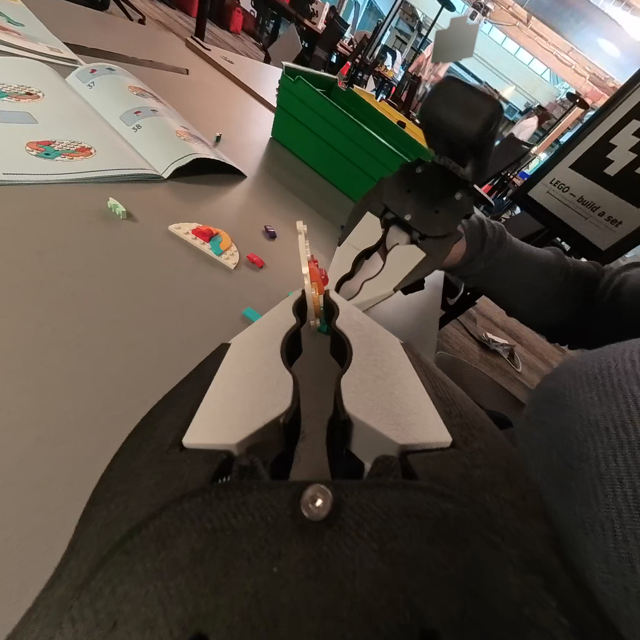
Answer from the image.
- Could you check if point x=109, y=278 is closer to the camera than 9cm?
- no
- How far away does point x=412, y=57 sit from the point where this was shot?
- I'd say 432.6cm.
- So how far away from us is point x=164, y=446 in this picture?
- Estimated at 6.3cm.
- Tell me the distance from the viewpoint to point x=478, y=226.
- 28.4cm or so.
